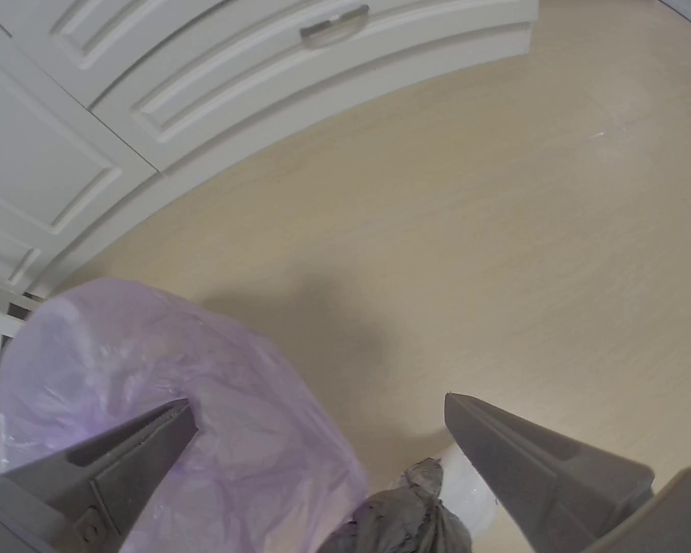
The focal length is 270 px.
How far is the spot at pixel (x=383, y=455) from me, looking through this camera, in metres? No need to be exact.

It's about 0.24m away.

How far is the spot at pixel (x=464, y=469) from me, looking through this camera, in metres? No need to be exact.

It's about 0.18m away.

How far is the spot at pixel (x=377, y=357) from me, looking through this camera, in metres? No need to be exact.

It's about 0.29m away.

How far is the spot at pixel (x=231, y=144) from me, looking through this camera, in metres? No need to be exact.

It's about 0.44m away.

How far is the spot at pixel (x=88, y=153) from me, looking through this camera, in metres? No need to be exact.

It's about 0.32m away.

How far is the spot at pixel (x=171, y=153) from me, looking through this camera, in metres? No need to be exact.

It's about 0.40m away.

